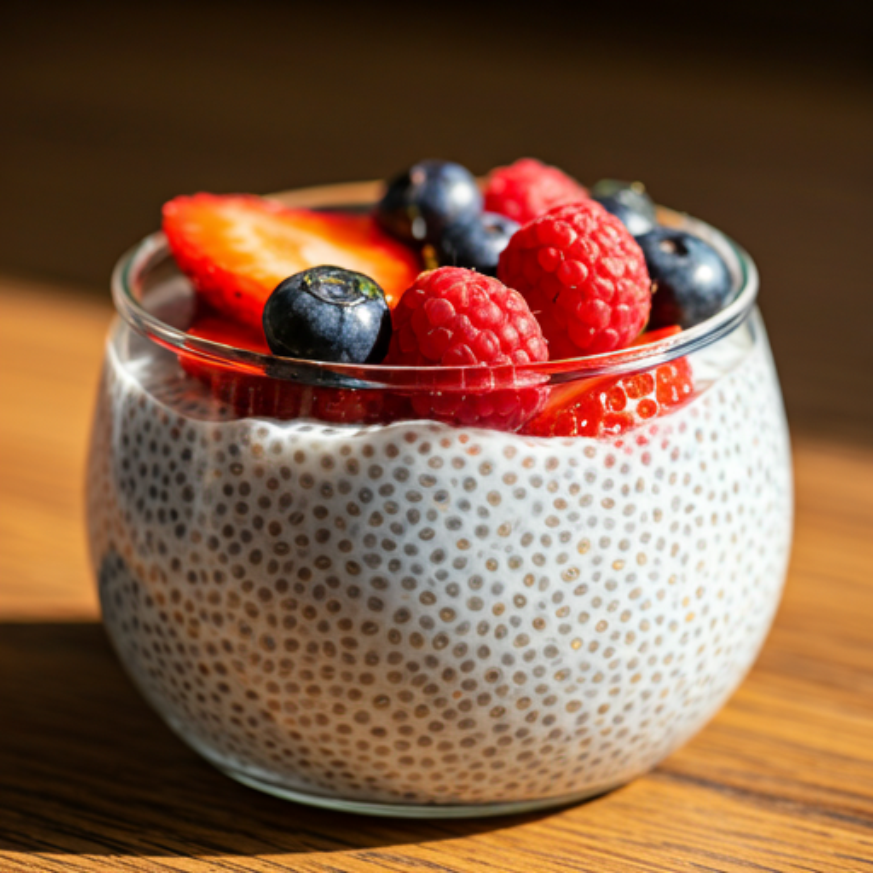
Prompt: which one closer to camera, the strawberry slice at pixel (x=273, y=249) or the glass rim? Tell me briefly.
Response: The glass rim.

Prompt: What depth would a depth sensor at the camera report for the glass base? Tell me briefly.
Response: 0.244 m, roughly.

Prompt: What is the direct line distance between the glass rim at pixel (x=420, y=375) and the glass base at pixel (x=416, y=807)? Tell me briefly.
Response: The distance is about 0.061 m.

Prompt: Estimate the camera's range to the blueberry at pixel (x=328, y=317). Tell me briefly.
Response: It's roughly 0.225 m from the lens.

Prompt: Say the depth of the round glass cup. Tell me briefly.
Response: Roughly 0.224 m.

